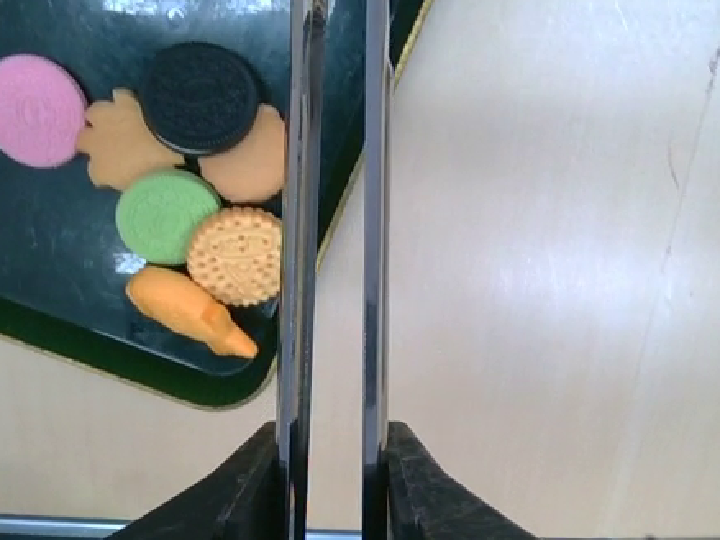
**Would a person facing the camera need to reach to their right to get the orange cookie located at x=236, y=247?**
Yes.

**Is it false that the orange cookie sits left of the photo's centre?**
No.

